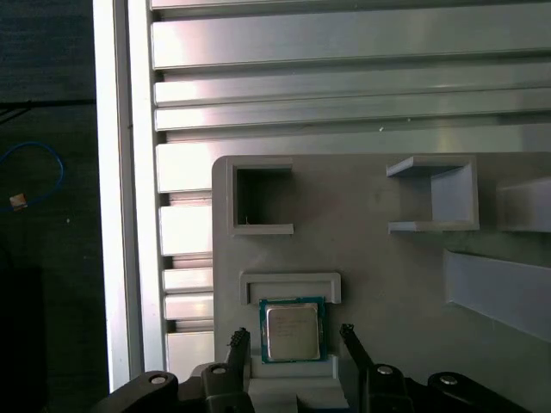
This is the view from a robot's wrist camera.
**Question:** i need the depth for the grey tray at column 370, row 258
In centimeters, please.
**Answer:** roughly 20.8 cm

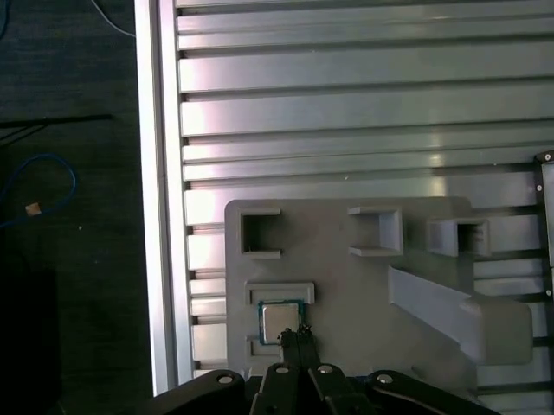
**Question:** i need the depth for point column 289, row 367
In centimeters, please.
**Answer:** roughly 11.2 cm

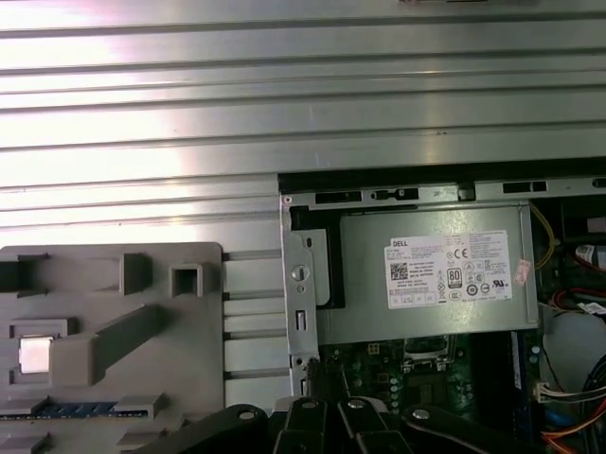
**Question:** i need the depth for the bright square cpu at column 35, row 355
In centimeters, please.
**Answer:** roughly 34.9 cm

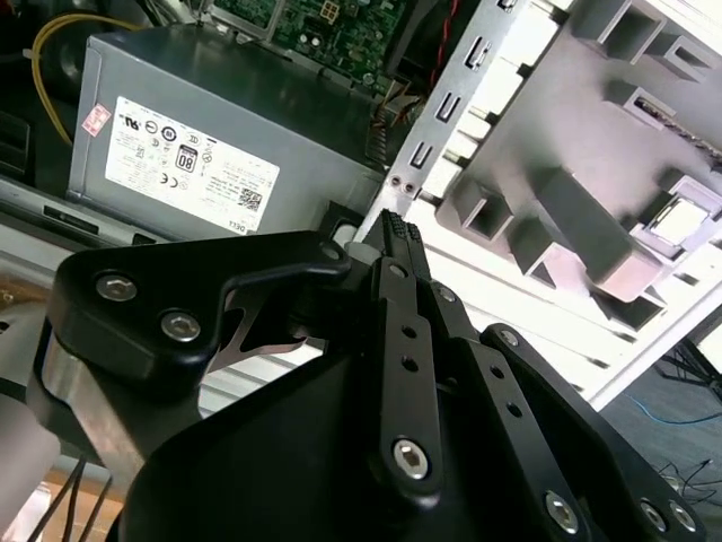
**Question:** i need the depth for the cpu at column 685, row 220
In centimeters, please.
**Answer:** roughly 36.0 cm

